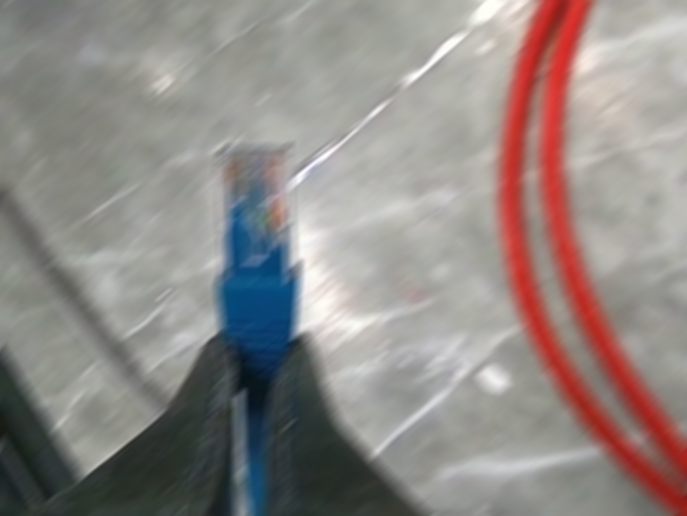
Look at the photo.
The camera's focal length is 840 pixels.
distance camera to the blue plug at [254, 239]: 13.7 cm.
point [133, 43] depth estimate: 28.2 cm.
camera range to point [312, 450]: 9.4 cm.
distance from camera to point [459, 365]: 24.9 cm.
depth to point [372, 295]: 25.7 cm.
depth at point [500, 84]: 24.8 cm.
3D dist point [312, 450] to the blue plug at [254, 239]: 5.1 cm.
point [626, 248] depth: 23.7 cm.
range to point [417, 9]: 25.5 cm.
